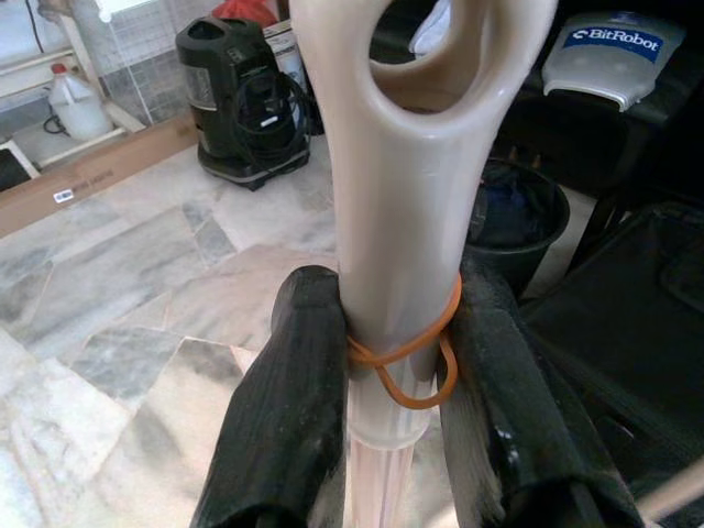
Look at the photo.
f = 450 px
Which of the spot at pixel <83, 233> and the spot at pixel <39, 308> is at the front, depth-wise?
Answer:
the spot at pixel <39, 308>
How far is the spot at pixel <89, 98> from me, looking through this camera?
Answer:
~1454 millimeters
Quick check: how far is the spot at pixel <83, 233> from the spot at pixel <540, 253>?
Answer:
~1178 millimeters
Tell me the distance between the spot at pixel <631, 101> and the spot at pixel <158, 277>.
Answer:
~1059 millimeters
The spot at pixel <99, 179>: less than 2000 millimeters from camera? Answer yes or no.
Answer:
yes
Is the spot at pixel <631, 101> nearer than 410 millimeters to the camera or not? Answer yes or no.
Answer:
no
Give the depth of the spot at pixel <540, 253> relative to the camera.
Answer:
~804 millimeters
